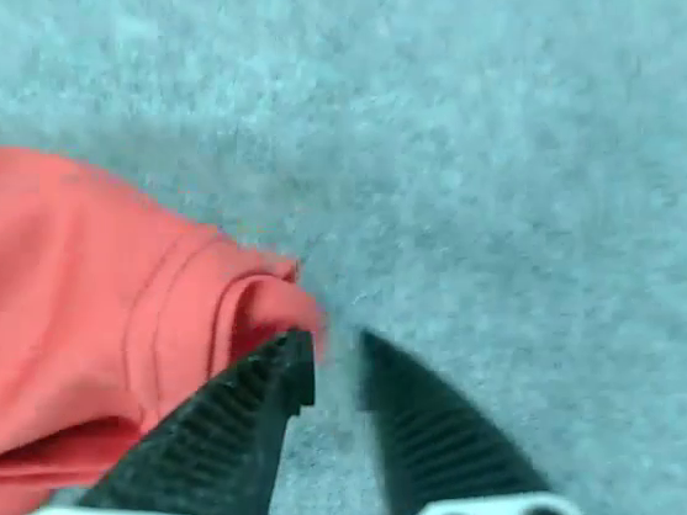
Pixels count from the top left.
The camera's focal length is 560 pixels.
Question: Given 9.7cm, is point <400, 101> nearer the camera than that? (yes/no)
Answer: No

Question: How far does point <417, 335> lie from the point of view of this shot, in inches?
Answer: About 9in

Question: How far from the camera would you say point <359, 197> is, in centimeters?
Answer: About 23cm

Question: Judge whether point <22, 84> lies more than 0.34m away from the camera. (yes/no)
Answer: No

